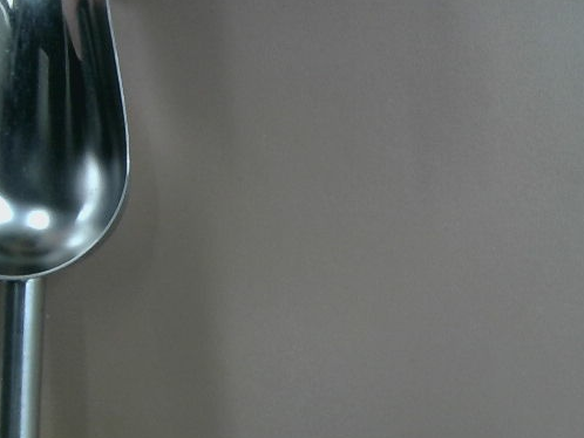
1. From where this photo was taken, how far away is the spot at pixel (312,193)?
~28.7 cm
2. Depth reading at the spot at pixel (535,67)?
~27.6 cm
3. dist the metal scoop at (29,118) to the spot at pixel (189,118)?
~7.4 cm
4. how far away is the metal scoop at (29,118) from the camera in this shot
~26.0 cm
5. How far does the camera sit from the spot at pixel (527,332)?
~29.7 cm
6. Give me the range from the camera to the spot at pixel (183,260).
~29.3 cm
